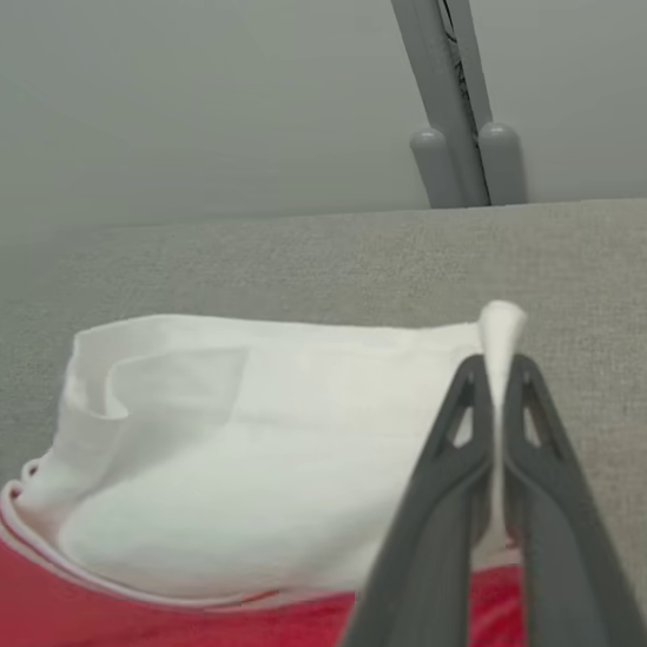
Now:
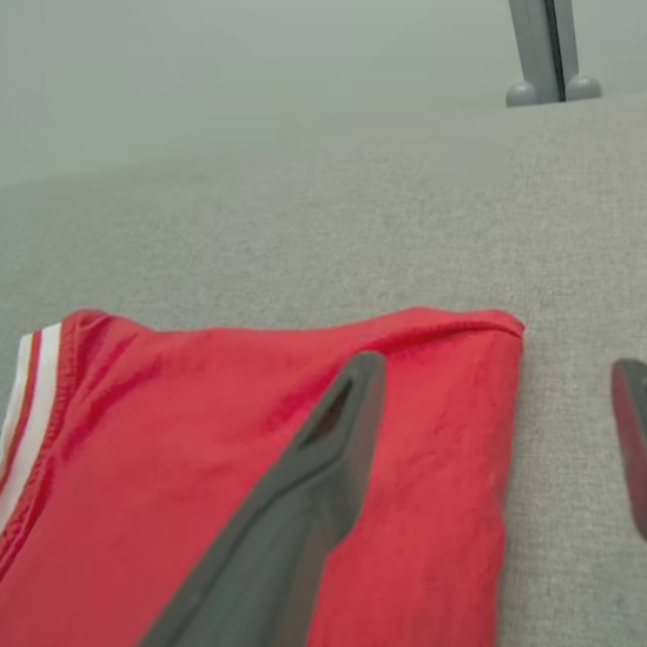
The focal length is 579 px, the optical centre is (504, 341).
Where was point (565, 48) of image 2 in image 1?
[474, 94]
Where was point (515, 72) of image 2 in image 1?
[420, 117]
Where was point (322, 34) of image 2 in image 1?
[188, 69]
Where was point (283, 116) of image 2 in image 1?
[158, 154]
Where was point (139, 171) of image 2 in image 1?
out of view
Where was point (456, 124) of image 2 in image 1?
[300, 254]
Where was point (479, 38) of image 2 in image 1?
[372, 79]
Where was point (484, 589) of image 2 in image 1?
out of view
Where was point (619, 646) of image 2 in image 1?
out of view
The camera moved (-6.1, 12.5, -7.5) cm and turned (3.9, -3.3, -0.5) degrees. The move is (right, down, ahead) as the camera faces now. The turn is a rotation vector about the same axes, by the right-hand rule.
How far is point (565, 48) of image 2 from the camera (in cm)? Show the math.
Same point in image 1: (474, 94)
Lens distortion: small
Corrected for the turn = (474, 94) rotated by (-3.9, 3.3, 0.5) degrees = (510, 140)
Shift in y = 140 - 48 = 92 px
Pixels from centre = 140 - 341 = -201 px
Depth = (focal length * move down - pixels from centre * move ahead) / shift = (579 * 12.5 - (-201) * (-7.5)) / 92 = (7237.5 - 1507.5) / 92 = 5730 / 92 = 62.3 cm
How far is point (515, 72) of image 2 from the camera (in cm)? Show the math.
Same point in image 1: (420, 117)
Lens distortion: small
Corrected for the turn = (420, 117) rotated by (-3.9, 3.3, 0.5) degrees = (457, 162)
Shift in y = 162 - 72 = 90 px
Pixels from centre = 162 - 341 = -179 px
Depth = (focal length * move down - pixels from centre * move ahead) / shift = (579 * 12.5 - (-179) * (-7.5)) / 90 = (7237.5 - 1342.5) / 90 = 5895 / 90 = 65.5 cm
